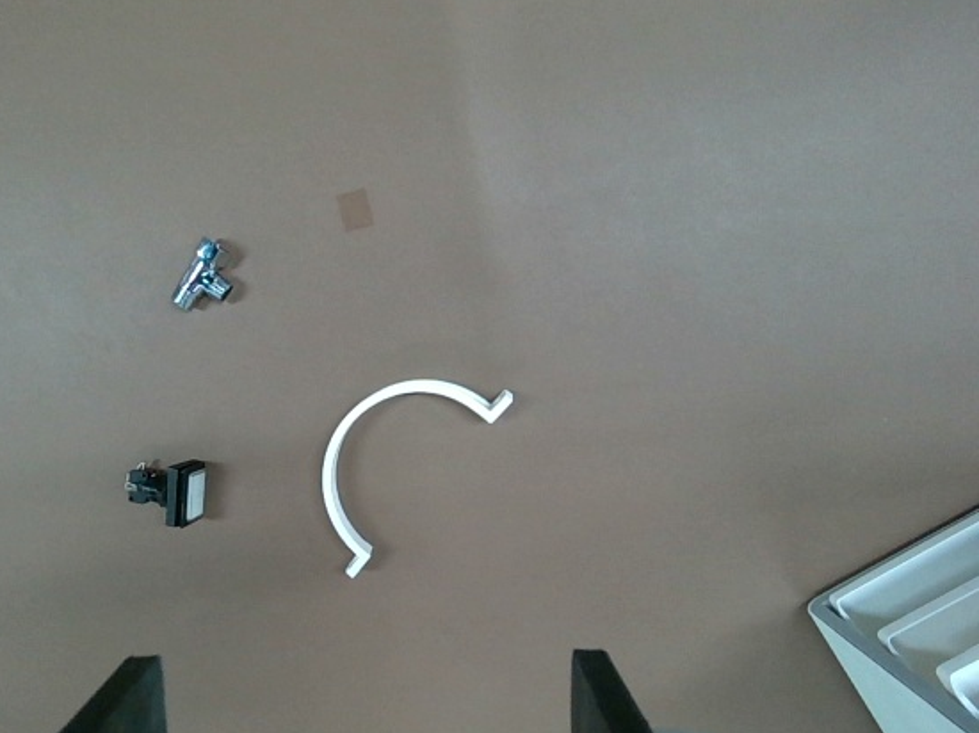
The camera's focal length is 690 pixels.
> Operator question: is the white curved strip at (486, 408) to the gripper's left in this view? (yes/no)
no
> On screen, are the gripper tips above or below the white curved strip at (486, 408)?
below
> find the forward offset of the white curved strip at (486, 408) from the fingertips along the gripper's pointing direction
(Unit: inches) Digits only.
15.1
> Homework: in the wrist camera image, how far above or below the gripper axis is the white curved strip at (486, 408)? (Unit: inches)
1.1 up
